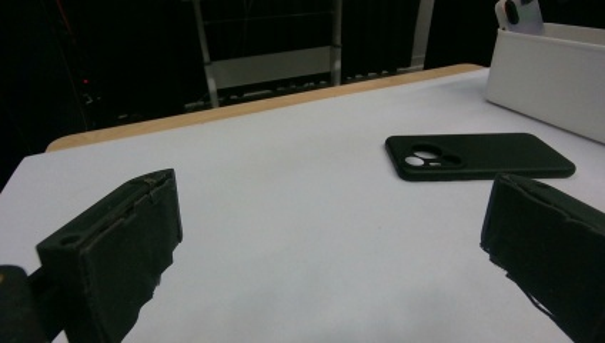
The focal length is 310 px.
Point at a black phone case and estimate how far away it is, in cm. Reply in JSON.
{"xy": [435, 157], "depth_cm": 31.0}
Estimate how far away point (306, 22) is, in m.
1.896
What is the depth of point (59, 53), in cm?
106.3
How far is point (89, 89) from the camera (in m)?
1.637
